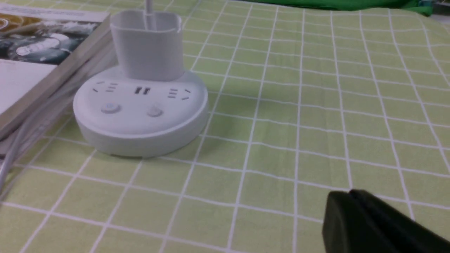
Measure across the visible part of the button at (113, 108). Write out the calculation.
Real size ~ 1.8 cm
Edge pixels: (101, 108), (120, 108)
Size in pixels = 120 - 101 = 19 px
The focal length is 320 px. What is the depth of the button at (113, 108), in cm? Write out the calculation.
Depth = focal length * real size / size in pixels = 320 * 1.8 / 19 = 30.3 cm
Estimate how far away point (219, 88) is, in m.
0.392
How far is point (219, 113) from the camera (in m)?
0.355
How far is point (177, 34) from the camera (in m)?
0.315
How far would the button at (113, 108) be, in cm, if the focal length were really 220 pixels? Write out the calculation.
Depth = focal length * real size / size in pixels = 220 * 1.8 / 19 = 20.8 cm
